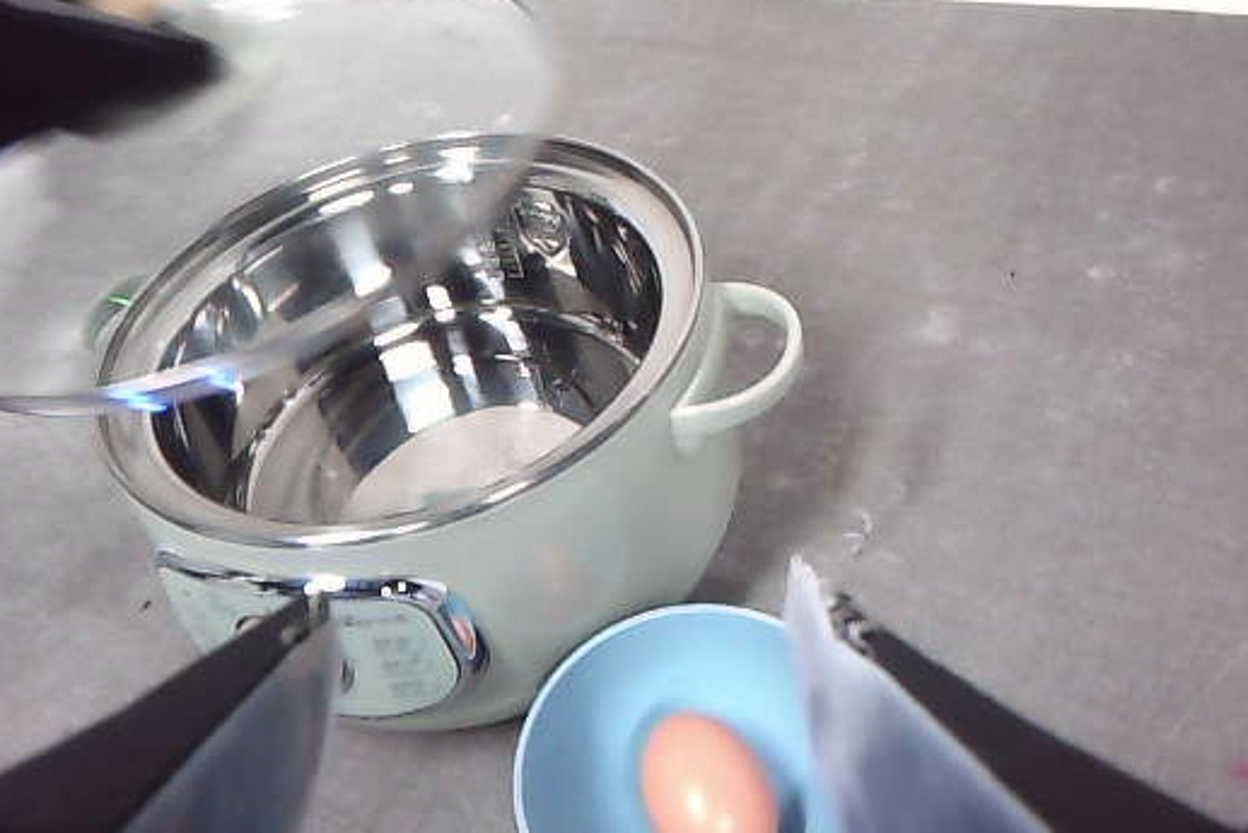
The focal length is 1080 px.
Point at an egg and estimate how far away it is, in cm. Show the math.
Pixel: (710, 797)
Edges: (650, 824), (766, 775)
Span in the image = sqrt((766 - 650)^2 + (824 - 775)^2) = 126 px
Physical span: about 4.2 cm
Distance from the camera = focal length * physical span / span in the image = 1080 * 4.2 / 126 = 36.0 cm
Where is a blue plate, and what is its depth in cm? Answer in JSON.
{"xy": [590, 735], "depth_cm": 38.8}
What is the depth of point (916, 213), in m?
0.619
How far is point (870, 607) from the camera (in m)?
0.443
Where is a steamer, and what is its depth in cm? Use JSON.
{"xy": [508, 529], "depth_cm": 34.8}
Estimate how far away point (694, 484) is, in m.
0.401
